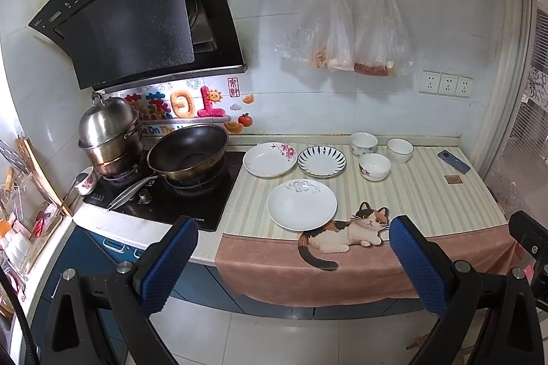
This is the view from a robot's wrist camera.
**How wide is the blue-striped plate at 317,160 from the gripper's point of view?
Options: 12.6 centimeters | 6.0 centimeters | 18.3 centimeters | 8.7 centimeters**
18.3 centimeters

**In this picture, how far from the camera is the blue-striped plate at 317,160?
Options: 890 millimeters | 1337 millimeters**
890 millimeters

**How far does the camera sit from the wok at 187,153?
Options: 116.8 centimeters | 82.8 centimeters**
82.8 centimeters

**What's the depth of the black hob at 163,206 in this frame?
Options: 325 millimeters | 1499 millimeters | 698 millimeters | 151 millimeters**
698 millimeters

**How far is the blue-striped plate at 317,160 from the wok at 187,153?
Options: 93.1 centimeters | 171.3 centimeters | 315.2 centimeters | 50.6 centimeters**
50.6 centimeters

